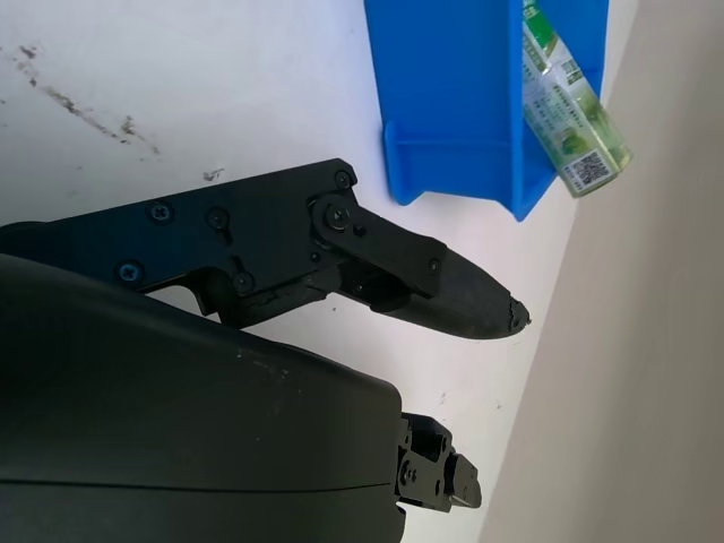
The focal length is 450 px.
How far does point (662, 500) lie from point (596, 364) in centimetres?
15.3

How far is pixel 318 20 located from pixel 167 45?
0.217 feet

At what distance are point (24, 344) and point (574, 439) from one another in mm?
570

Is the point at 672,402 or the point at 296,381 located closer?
the point at 296,381

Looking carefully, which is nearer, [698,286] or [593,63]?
[593,63]

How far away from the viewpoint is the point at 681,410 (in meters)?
0.488

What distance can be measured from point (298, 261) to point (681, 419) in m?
0.562

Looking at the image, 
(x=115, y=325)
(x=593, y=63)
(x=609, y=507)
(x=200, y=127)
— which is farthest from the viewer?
(x=609, y=507)

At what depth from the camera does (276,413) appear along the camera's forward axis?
0.068 m

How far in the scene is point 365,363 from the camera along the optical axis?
24.3 centimetres

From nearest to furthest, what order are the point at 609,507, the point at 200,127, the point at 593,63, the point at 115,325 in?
the point at 115,325 → the point at 200,127 → the point at 593,63 → the point at 609,507

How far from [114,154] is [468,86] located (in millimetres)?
132

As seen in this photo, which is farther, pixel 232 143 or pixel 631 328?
pixel 631 328

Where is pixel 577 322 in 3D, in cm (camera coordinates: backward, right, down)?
(-53.9, 25.1, 6.1)

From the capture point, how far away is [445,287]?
4.02 inches

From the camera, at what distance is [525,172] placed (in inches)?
9.37

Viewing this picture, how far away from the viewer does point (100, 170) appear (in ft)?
0.392

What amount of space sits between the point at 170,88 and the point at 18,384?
111 millimetres

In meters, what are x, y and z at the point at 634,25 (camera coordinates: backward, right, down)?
(-0.607, 0.362, -0.341)

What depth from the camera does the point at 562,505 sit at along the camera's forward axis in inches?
19.74

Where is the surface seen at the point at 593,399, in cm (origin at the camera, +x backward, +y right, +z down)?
(-51.6, 25.9, 14.9)

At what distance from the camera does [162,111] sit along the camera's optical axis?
0.130 m

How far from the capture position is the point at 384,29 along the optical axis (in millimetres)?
189
